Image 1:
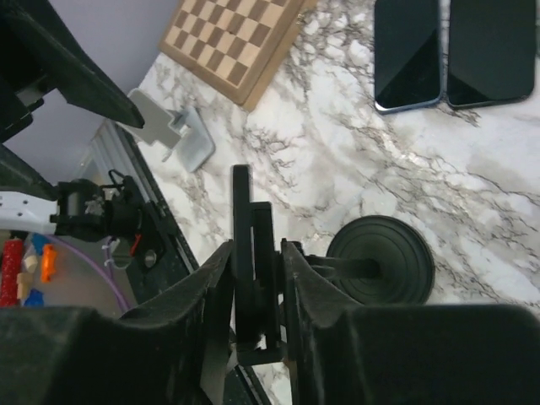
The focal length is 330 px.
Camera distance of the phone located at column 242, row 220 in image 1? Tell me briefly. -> Around 12.9 cm.
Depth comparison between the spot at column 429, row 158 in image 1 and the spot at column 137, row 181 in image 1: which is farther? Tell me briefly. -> Farther: the spot at column 137, row 181 in image 1
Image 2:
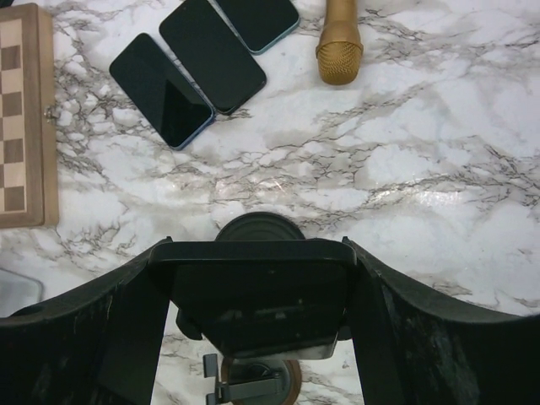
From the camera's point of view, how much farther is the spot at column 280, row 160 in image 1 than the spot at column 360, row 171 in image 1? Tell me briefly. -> About 6.8 cm.
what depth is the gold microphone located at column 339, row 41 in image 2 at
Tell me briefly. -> That's 32.8 cm.
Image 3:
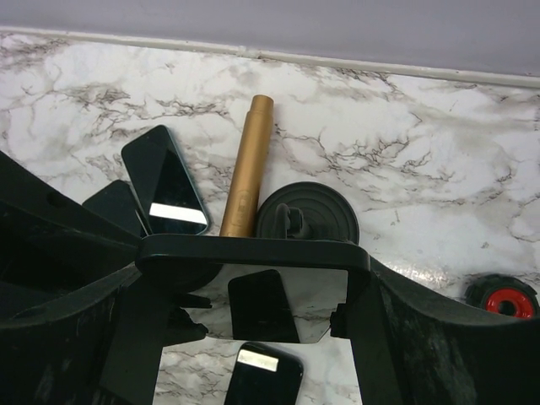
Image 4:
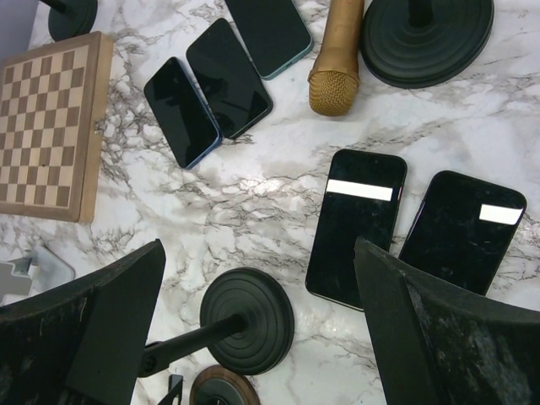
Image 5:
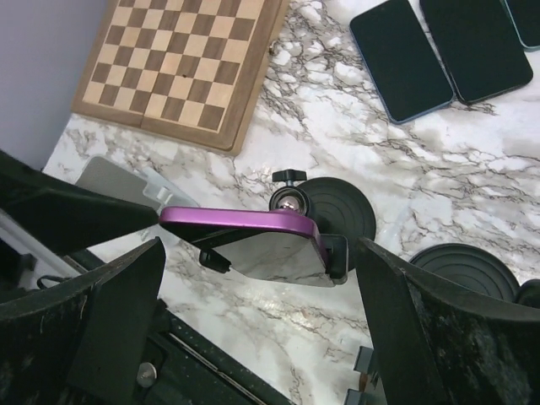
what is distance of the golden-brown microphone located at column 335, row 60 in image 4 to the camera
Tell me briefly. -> 29.8 cm, roughly.
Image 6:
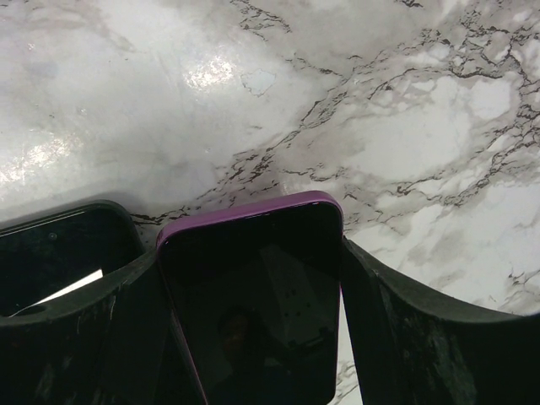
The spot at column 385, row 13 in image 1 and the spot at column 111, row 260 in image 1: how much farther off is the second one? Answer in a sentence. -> The spot at column 111, row 260 in image 1 is farther by 26.3 cm.
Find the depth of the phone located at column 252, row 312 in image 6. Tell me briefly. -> Roughly 14.6 cm.
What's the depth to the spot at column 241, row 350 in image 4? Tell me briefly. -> Around 34.8 cm.
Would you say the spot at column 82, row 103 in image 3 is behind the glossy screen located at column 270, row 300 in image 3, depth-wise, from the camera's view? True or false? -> true
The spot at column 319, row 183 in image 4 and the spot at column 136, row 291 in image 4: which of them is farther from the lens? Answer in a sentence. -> My answer is the spot at column 319, row 183 in image 4.
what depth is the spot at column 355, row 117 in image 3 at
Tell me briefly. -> Somewhere near 37.0 cm.
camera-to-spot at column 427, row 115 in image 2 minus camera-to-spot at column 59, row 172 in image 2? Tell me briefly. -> Something like -8.2 cm.
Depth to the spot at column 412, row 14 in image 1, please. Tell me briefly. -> Looks like 36.1 cm.
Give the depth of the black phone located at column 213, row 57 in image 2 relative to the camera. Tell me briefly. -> Maybe 39.4 cm.
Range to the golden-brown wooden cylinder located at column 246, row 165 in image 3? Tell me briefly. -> 35.6 cm, roughly.
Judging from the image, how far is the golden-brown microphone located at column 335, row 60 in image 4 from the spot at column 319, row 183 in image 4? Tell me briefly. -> They're about 11.8 cm apart.
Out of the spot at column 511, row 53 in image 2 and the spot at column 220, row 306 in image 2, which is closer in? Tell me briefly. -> Going with the spot at column 220, row 306 in image 2.
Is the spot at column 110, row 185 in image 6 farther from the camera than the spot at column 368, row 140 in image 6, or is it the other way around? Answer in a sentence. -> The spot at column 368, row 140 in image 6 is further away.
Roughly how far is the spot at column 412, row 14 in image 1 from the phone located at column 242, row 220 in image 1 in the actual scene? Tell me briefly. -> Best guess: 35.8 cm.
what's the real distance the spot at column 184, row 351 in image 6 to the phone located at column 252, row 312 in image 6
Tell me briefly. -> Best guess: 3.6 cm.
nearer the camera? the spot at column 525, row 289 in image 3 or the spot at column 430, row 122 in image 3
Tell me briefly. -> Going with the spot at column 525, row 289 in image 3.
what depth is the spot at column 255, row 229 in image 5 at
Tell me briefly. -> Its depth is about 13.8 cm.
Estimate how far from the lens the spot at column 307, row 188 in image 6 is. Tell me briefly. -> The depth is 16.8 cm.
